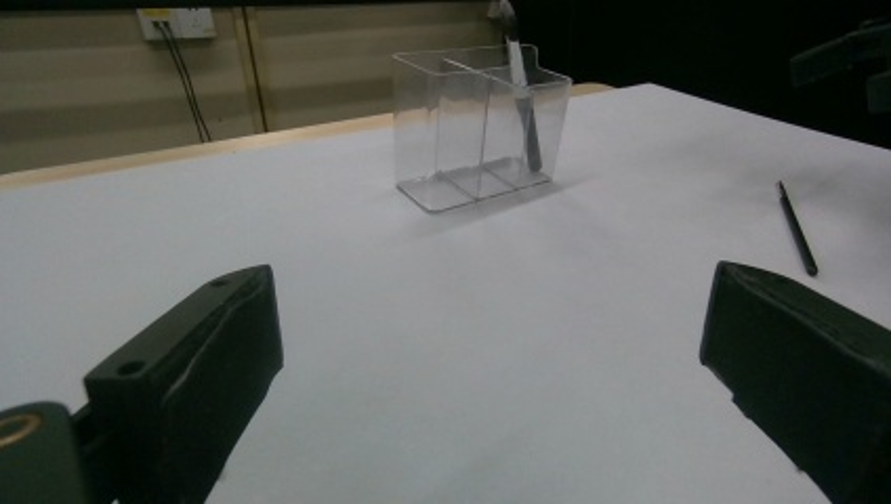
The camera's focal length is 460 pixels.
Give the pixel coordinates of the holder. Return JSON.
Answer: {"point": [482, 127]}
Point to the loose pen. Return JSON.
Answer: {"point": [795, 227]}
